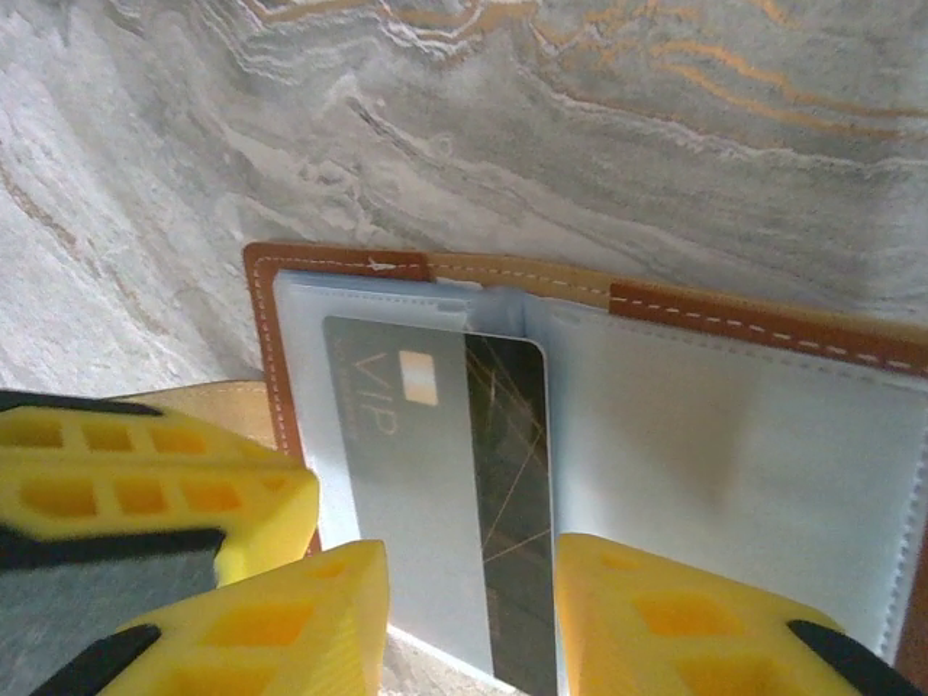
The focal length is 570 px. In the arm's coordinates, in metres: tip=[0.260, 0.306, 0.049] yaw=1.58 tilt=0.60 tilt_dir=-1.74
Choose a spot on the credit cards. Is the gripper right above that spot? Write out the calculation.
Credit cards: pixel (437, 495)
Spot straight below the gripper: (542, 488)
Gap right in the image ~ -0.026 m
Gap up in the image ~ -0.010 m
Image right, in the arm's axes = (cos(yaw), sin(yaw)) = (cos(1.58), sin(1.58)) = (-0.009, 1.000)
Image up, in the arm's axes = (-sin(yaw), cos(yaw)) = (-1.000, -0.009)
Move = gap right * image right + gap up * image up = -0.026 * (-0.009, 1.000) + (-0.010) * (-1.000, -0.009) = (0.010, -0.026) m
New position = tip + move = (0.260, 0.306) + (0.010, -0.026) = (0.270, 0.280) m
Distance to move = sqrt(0.010**2 + (-0.026)**2) = 0.028 m
Lined up (within 0.02 m)? 0.028 >= 0.02, so no
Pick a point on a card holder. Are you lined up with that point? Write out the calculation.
Card holder: pixel (725, 437)
Spot straight below the gripper: (542, 488)
Gap right in the image ~ 0.031 m
Gap up in the image ~ 0.018 m
Image right, in the arm's axes = (cos(yaw), sin(yaw)) = (cos(1.58), sin(1.58)) = (-0.009, 1.000)
Image up, in the arm's axes = (-sin(yaw), cos(yaw)) = (-1.000, -0.009)
Move = gap right * image right + gap up * image up = 0.031 * (-0.009, 1.000) + 0.018 * (-1.000, -0.009) = (-0.018, 0.031) m
New position = tip + move = (0.260, 0.306) + (-0.018, 0.031) = (0.242, 0.337) m
Distance to move = sqrt((-0.018)**2 + 0.031**2) = 0.036 m
Lined up (within 0.02 m)? 0.036 >= 0.02, so no
